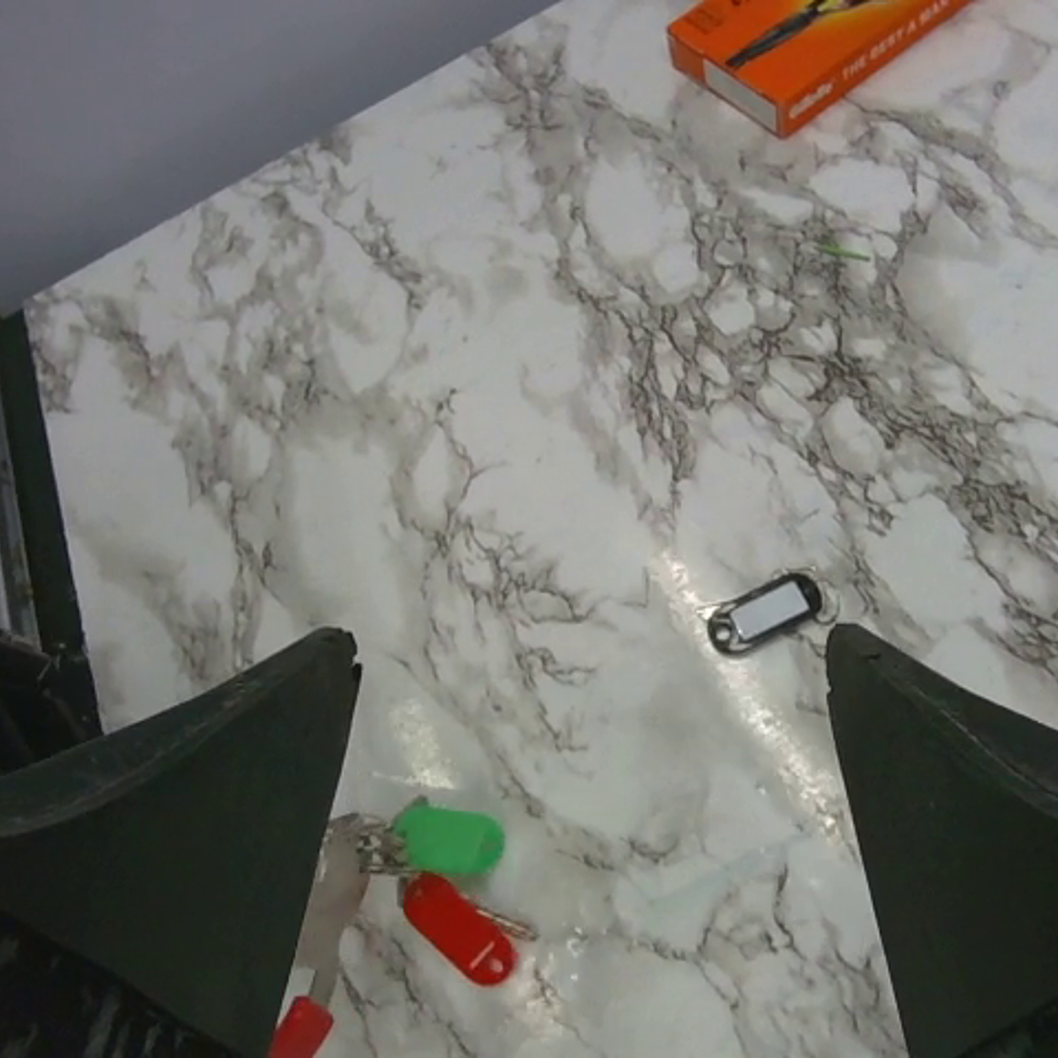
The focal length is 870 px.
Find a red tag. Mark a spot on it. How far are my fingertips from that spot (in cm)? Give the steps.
Where the fingertips would meet: at (585, 648), depth ≈ 14.9 cm
Red tag: at (450, 924), depth ≈ 31.8 cm
Forward = object depth - fingertip depth = 31.8 - 14.9 = 16.9 cm
Right of the fingertips ≈ -5.7 cm
Down from the fingertips ≈ 12.5 cm
Total distance = sqrt(forward^2 + right^2 + down^2) = sqrt(16.9^2 + (-5.7)^2 + 12.5^2) = 21.8 cm
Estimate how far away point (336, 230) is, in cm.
51.7
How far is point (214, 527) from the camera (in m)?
0.44
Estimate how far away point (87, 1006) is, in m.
0.08
